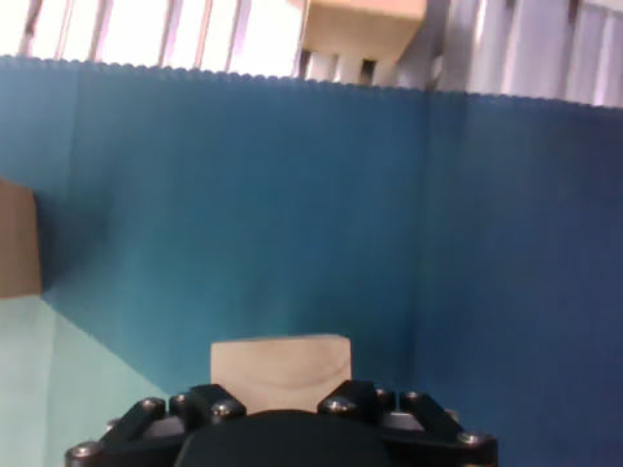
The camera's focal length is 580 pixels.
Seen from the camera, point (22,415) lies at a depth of 384 mm.
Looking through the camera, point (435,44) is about 408 mm away.
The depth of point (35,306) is 385 mm.
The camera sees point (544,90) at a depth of 413 mm.
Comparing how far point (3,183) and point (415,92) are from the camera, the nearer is point (3,183).
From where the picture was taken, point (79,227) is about 387 mm away.
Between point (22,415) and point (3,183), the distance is 155 mm.
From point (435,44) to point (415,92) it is 36 mm.
